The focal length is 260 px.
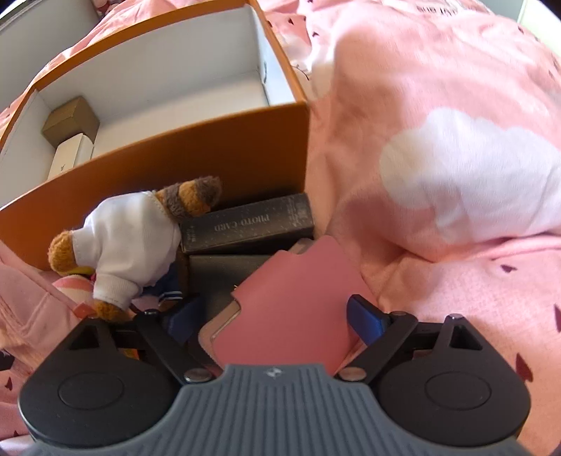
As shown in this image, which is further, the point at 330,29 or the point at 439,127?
the point at 330,29

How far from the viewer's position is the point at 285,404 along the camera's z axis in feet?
0.149

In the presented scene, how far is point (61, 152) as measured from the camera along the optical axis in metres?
0.229

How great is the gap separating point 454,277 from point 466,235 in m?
0.034

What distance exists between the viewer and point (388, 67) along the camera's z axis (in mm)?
160

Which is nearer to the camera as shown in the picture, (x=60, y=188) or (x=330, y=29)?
(x=60, y=188)

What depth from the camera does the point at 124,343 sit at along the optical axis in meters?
0.076

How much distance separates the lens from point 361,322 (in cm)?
10.9

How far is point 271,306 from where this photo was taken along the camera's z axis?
0.423 ft

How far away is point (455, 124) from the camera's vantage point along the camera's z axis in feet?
0.387

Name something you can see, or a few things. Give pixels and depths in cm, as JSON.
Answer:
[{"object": "dark box", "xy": [249, 222], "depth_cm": 16.2}, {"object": "white shirt", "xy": [129, 241], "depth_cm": 8.7}, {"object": "pink folder", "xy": [298, 301], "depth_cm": 13.3}]

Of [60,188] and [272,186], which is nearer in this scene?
[60,188]

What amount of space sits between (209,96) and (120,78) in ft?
0.365

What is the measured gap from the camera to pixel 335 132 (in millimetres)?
217

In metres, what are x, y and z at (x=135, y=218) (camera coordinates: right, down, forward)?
(-0.052, -0.006, 0.087)

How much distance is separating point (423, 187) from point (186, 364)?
141mm

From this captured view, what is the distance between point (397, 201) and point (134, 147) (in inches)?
5.60

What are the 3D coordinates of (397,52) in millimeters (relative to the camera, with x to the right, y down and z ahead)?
(102, -154, 161)
